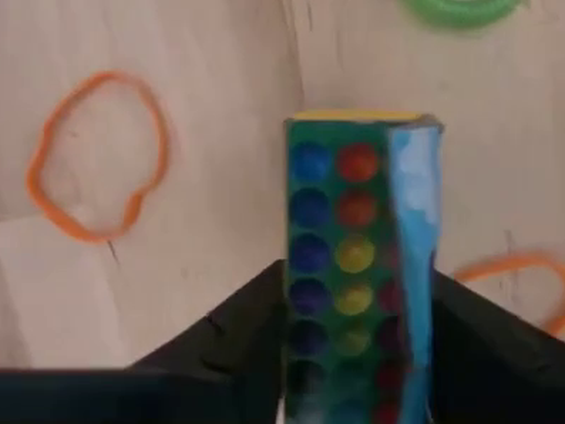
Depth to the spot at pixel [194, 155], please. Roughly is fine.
Around 18 centimeters.
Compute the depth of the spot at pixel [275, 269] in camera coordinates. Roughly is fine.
Around 10 centimeters.
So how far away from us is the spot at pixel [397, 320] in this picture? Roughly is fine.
Around 8 centimeters.
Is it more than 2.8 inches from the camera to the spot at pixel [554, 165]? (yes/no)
Yes.
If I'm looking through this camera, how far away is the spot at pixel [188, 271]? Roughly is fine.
Around 19 centimeters.
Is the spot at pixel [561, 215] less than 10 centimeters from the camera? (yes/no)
No.
